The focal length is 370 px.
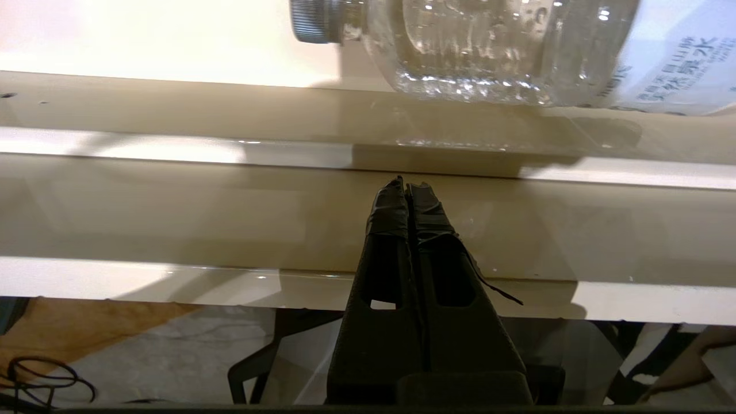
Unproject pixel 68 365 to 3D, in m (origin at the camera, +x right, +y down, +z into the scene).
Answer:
(-0.718, 0.366, 0.887)

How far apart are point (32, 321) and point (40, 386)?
245 mm

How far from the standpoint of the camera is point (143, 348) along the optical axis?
859mm

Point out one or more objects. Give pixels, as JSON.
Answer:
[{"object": "bottle", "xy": [489, 52]}]

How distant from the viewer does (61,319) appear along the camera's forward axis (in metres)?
0.798

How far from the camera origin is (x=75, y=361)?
0.876 meters

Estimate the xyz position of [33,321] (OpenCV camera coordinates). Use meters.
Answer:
(-0.726, 0.234, 0.802)

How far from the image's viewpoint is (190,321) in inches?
31.88

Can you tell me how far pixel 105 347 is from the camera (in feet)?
2.791

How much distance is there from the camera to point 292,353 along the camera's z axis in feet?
1.455

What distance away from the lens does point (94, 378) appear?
908 millimetres

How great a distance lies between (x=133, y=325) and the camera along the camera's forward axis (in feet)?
2.673

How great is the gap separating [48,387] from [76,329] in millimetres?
258
